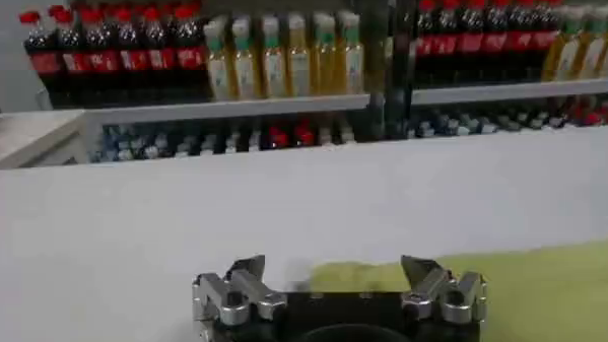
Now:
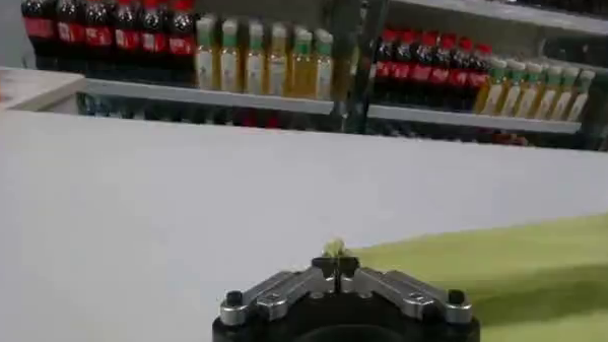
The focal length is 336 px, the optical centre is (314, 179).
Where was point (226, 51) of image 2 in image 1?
[240, 55]
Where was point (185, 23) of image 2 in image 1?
[192, 32]
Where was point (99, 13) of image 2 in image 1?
[102, 37]
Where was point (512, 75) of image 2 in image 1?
[590, 26]
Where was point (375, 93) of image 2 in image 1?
[417, 77]
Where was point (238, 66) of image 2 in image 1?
[255, 70]
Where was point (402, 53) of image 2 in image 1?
[446, 23]
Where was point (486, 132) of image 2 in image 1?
[561, 101]
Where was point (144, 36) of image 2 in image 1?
[151, 53]
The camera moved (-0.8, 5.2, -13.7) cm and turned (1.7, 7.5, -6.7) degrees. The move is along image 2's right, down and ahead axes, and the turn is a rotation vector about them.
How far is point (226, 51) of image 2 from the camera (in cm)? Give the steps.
Same point in image 1: (240, 55)
Lens distortion: small
Without the rotation = (240, 55) rotated by (-1.7, -7.5, 6.7) degrees = (209, 51)
Shift in x = 209 − 226 = -17 px
Pixels from centre = 209 − 314 = -105 px
Depth = (focal length × move right − pixels from centre × move ahead) / shift = (336 × (-0.8) − (-105) × (-13.7)) / (-17) = (-268.8 − 1438.5) / (-17) = -1707.3 / (-17) = 100.4 cm
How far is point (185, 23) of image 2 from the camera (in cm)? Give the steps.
Same point in image 1: (192, 32)
Lens distortion: small
Without the rotation = (192, 32) rotated by (-1.7, -7.5, 6.7) degrees = (160, 20)
Shift in x = 160 − 185 = -25 px
Pixels from centre = 160 − 314 = -154 px
Depth = (focal length × move right − pixels from centre × move ahead) / shift = (336 × (-0.8) − (-154) × (-13.7)) / (-25) = (-268.8 − 2109.8) / (-25) = -2378.6 / (-25) = 95.1 cm
